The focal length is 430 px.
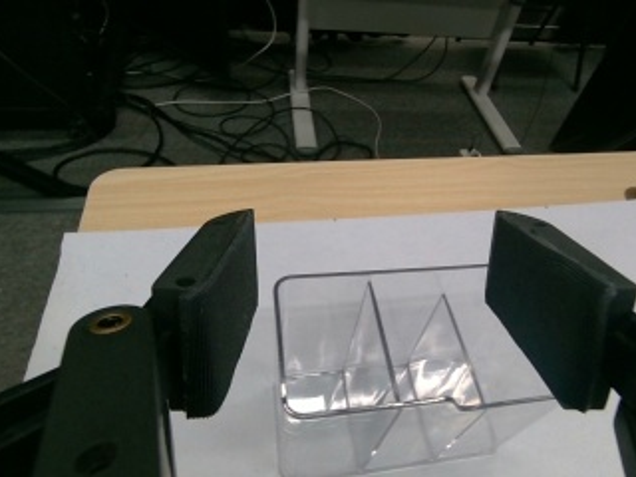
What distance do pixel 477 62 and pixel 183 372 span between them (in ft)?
7.134

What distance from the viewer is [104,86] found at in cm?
139.8

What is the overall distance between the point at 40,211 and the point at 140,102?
1.765 ft

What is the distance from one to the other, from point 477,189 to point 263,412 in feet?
0.973

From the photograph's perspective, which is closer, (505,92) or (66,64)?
(66,64)

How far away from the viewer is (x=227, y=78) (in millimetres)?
1634

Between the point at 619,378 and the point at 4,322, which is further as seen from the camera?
the point at 4,322

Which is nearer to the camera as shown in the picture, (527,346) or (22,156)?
(527,346)

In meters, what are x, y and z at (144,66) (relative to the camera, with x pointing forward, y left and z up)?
(1.678, 0.658, 0.654)

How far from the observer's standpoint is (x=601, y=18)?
1932mm

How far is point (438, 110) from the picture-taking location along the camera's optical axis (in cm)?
164.4

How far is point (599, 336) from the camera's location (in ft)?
0.235

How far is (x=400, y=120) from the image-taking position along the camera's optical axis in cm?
157.5

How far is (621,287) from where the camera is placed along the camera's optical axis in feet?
0.227

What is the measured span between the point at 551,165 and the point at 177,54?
1.552 metres

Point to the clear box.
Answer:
[392,366]

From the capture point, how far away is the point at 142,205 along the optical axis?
38.0 cm

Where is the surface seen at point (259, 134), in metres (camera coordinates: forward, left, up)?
(1.466, 0.194, 0.351)
